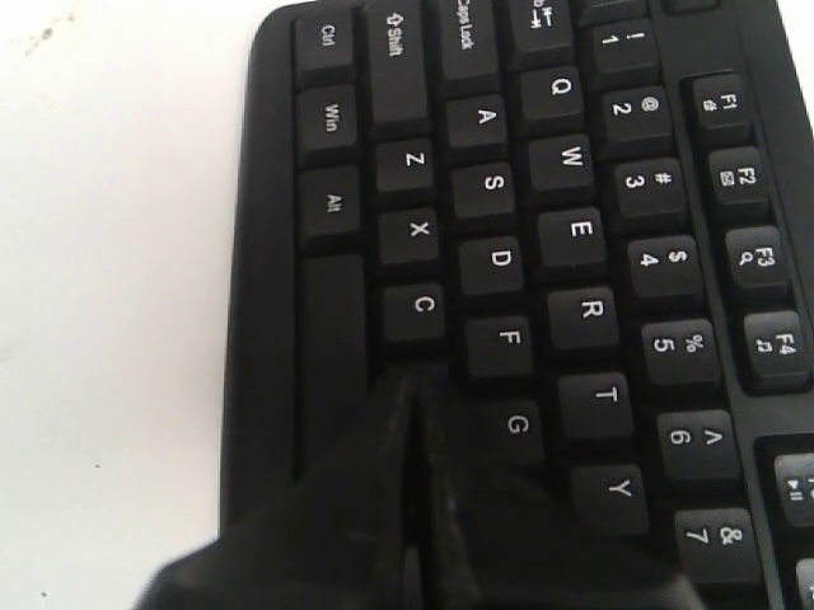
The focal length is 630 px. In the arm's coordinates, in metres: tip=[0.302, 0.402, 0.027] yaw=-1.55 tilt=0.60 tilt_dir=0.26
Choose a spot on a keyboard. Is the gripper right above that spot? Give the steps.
Keyboard: pixel (547, 197)
Where the gripper would land: (425, 452)
Gap right in the image ≈ 0.029 m
Gap up in the image ≈ 0.059 m
Image right, in the arm's axes = (cos(yaw), sin(yaw)) = (cos(-1.55), sin(-1.55)) = (0.021, -1.000)
Image up, in the arm's axes = (-sin(yaw), cos(yaw)) = (1.000, 0.021)
Move = gap right × image right + gap up × image up = 0.029 × (0.021, -1.000) + 0.059 × (1.000, 0.021) = (0.060, -0.028) m
New position = tip + move = (0.302, 0.402) + (0.060, -0.028) = (0.362, 0.374) m
Length of the move = √(0.060² + (-0.028)²) = 0.066 m
Lined up (within 0.02 m)? 0.066 ≥ 0.02, so no
